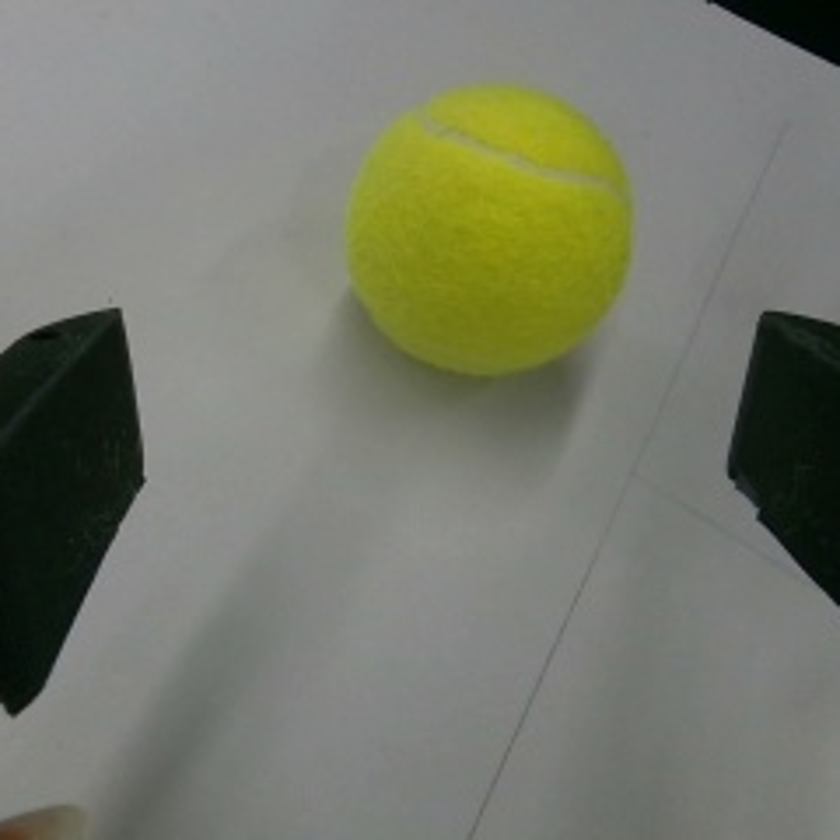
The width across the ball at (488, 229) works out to 6.2 centimeters.
